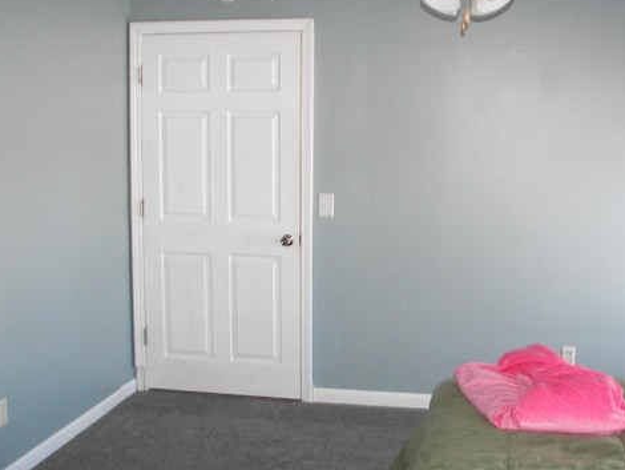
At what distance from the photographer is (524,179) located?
3.68 m

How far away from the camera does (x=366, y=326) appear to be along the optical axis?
3928 mm

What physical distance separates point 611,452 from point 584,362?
1.76 m

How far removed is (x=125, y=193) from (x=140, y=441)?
1.37m

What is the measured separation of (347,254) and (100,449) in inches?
62.6

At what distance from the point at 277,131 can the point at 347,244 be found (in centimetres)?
74

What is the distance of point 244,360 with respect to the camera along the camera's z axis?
406cm

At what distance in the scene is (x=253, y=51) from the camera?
382 cm

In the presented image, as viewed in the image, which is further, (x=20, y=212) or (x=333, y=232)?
(x=333, y=232)

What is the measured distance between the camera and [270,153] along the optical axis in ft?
12.7

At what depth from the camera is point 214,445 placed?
137 inches

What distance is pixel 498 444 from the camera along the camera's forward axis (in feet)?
7.08

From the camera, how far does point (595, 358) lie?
3.72 meters

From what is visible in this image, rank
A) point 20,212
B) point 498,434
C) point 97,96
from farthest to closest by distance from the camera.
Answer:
point 97,96
point 20,212
point 498,434

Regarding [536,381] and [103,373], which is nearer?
[536,381]

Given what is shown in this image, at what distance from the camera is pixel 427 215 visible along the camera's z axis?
3794 mm

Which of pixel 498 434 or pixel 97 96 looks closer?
pixel 498 434

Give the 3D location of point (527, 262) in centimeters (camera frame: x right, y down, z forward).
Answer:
(117, 15, 373)

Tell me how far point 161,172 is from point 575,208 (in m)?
2.31

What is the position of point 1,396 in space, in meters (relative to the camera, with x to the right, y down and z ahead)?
(-1.31, 0.68, 3.05)

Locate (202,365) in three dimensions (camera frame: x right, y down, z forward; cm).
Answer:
(-63, 76, 410)

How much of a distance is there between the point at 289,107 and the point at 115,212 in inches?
44.4

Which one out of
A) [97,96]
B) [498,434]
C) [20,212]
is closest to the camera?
[498,434]
